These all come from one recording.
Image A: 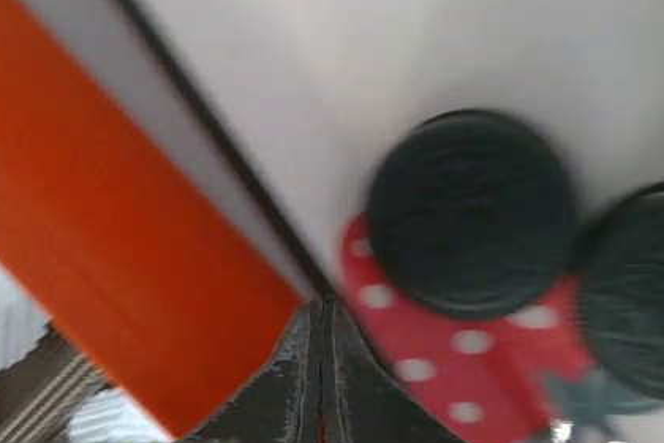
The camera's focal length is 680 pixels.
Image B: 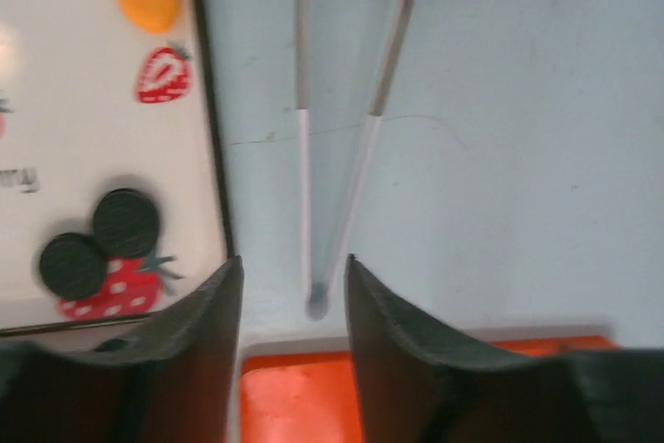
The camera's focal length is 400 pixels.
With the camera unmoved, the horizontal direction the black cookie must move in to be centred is right.
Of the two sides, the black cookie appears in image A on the right.
